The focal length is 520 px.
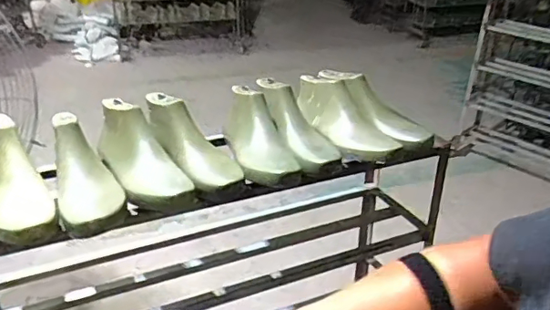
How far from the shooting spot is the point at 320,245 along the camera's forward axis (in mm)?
1105

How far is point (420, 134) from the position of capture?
3.181ft

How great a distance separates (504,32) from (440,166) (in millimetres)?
1898

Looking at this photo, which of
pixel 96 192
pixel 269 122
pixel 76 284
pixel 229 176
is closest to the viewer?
pixel 96 192

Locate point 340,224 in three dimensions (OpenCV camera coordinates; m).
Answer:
(0.142, 0.152, 1.134)

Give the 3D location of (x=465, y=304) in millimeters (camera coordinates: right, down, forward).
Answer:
(160, 125, 434)

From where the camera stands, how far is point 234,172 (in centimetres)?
82.8

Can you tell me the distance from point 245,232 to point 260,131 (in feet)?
1.16

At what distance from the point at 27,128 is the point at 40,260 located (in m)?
0.61

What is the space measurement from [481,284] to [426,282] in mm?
45

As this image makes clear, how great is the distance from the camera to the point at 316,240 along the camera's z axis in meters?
1.10

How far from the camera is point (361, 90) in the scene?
98.5 centimetres

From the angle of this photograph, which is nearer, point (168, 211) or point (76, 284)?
point (168, 211)

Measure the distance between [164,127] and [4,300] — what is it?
0.49 meters

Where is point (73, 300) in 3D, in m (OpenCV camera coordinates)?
(-0.363, 0.261, 0.932)

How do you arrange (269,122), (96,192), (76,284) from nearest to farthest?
(96,192), (269,122), (76,284)

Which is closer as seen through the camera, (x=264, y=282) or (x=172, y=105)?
(x=172, y=105)

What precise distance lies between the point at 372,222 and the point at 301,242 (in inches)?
8.09

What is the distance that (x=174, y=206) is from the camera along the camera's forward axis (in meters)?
0.79

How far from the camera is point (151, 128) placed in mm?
844

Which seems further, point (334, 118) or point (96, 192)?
point (334, 118)

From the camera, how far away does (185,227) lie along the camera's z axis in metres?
1.11

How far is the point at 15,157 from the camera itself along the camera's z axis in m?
0.77
